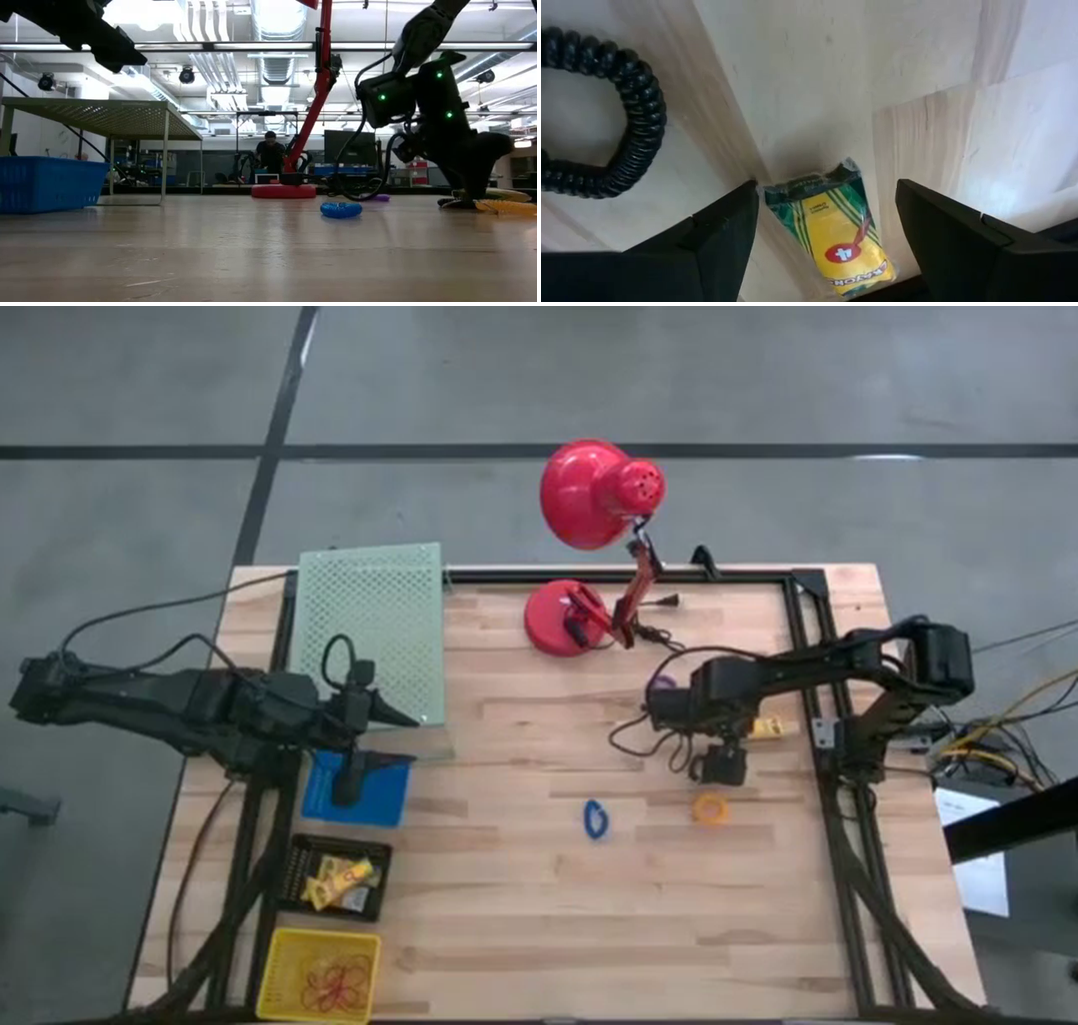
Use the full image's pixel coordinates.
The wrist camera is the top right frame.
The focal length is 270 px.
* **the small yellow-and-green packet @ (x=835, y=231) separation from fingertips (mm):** 14
